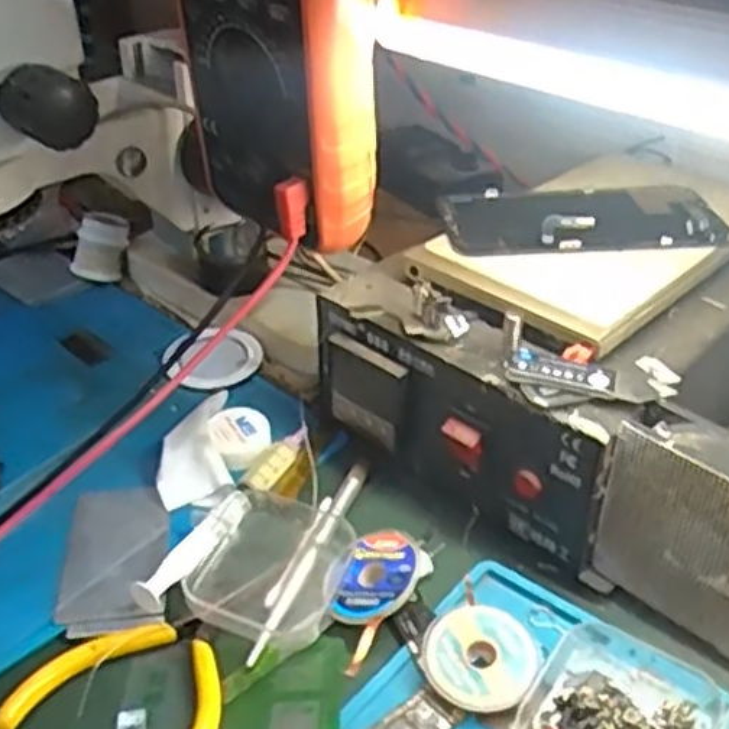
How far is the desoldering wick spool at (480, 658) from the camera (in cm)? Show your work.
Edges: (418, 660), (541, 660)
Actual span ≈ 4.8 cm
Span in the image = 541 − 418 = 123 px
Focal length ≈ 940 px
Depth = focal length × actual span ÷ span in the image = 940 × 4.8 ÷ 123 = 36.7 cm
